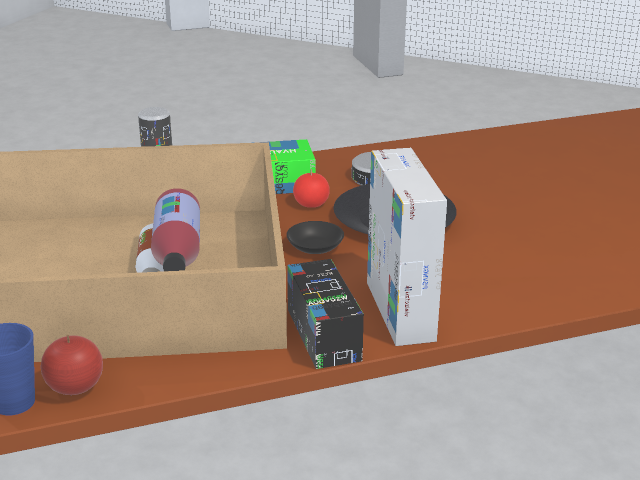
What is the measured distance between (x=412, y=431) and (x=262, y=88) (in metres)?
2.148

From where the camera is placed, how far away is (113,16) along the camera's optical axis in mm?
4844

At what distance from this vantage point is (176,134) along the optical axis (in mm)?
3561

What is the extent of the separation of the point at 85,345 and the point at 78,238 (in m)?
0.391

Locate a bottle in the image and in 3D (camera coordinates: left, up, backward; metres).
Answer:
(176, 229), at (0.197, 0.014, -1.355)

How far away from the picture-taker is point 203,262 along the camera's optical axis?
148.0 centimetres

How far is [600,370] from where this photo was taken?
233.2 centimetres

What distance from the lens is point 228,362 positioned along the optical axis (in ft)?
4.151

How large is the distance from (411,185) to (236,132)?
2.398 m

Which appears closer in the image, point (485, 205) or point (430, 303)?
point (430, 303)

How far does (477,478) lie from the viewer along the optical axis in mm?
2010

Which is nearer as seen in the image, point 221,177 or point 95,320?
point 95,320

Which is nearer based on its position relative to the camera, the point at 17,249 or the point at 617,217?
the point at 17,249

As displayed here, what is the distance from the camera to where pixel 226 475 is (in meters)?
2.015

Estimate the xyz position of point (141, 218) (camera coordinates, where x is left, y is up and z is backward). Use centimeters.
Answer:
(28.9, 3.5, -160.3)

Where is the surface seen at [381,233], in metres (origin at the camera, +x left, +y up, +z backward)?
(-0.082, 0.009, -1.319)

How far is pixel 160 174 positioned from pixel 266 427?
0.775 metres

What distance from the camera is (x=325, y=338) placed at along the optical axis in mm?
1234
